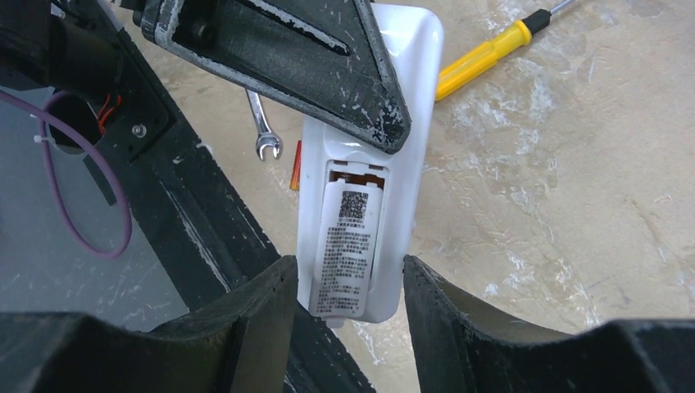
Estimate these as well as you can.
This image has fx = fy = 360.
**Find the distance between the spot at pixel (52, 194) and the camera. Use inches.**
15.3 inches

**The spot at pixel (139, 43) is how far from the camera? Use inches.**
14.4 inches

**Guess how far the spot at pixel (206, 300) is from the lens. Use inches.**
13.1 inches

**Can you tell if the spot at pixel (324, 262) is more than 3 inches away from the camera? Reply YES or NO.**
YES

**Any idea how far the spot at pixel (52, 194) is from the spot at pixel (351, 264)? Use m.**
0.411 metres

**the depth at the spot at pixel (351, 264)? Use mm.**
147 millimetres

